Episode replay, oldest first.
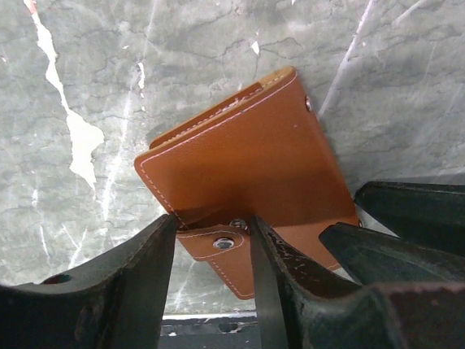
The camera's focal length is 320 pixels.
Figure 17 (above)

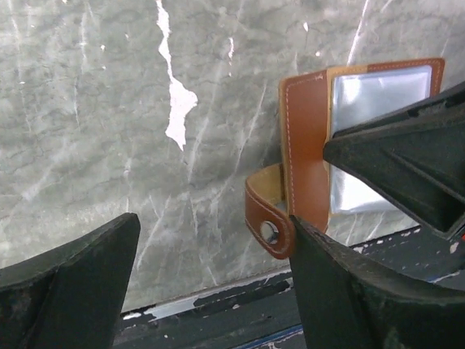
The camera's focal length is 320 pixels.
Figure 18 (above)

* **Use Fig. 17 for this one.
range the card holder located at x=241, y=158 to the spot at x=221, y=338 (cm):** 15.5
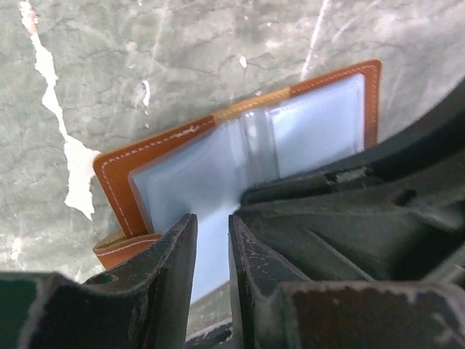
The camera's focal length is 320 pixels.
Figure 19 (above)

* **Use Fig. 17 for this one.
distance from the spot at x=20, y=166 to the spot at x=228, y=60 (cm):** 11.3
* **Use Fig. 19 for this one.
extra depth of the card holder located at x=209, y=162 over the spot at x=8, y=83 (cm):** 4.3
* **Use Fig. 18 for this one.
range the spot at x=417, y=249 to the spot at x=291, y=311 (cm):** 12.9
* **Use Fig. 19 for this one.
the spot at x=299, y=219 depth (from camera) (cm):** 14.1
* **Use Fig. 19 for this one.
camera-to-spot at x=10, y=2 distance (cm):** 10.6
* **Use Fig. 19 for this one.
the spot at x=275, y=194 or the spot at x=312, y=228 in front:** spot at x=312, y=228
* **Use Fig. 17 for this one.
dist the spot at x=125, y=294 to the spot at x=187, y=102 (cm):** 9.0
